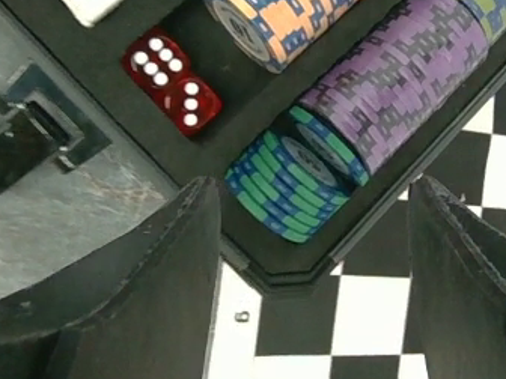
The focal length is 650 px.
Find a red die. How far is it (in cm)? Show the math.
Location: (188, 101)
Edge pixels: (175, 83), (207, 123)
Apparent span = √((207 − 175)² + (123 − 83)²) = 51 px
Real span ≈ 1.8 cm
Depth = focal length × real span ÷ apparent span = 650 × 1.8 ÷ 51 = 22.9 cm
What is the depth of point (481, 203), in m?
0.33
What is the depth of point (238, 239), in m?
0.23
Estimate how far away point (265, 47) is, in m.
0.22
